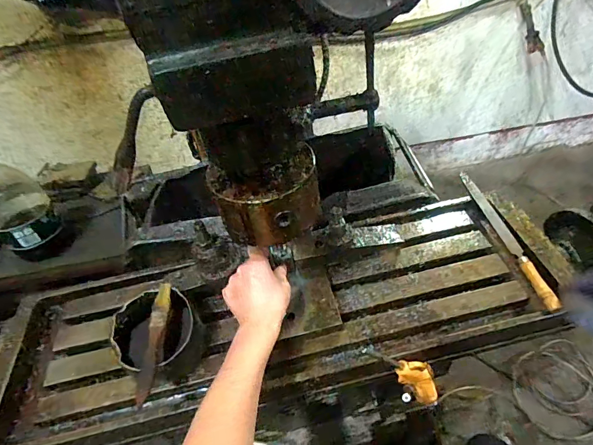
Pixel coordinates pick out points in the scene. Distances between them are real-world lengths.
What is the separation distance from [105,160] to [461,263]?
1.495 meters

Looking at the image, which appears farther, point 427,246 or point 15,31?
point 15,31

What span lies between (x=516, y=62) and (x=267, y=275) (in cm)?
175.6

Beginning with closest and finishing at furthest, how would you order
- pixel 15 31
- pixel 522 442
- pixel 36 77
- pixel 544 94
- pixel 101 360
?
pixel 101 360
pixel 522 442
pixel 15 31
pixel 36 77
pixel 544 94

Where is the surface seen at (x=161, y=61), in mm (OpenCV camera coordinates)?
(-97, -116, 278)

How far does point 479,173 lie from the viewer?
6.493 feet

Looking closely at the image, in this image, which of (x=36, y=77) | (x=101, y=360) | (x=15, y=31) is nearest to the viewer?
(x=101, y=360)

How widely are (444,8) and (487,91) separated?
499mm

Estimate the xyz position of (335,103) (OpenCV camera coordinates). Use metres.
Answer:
(0.041, -0.120, 0.383)

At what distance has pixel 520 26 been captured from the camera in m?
1.542

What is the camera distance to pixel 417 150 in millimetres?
1993

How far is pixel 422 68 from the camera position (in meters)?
1.624

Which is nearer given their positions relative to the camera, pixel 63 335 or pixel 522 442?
pixel 63 335

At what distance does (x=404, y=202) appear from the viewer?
0.644 m

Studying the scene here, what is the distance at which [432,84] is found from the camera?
1685mm

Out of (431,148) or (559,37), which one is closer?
(559,37)

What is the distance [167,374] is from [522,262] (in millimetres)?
503

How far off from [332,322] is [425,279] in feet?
0.509

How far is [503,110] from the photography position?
5.961ft

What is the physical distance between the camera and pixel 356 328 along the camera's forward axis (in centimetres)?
50.8

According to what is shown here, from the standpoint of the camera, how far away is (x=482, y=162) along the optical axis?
1.980 metres

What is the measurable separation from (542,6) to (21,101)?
2.109m

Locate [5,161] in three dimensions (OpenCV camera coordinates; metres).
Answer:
(-1.265, -0.268, 1.711)
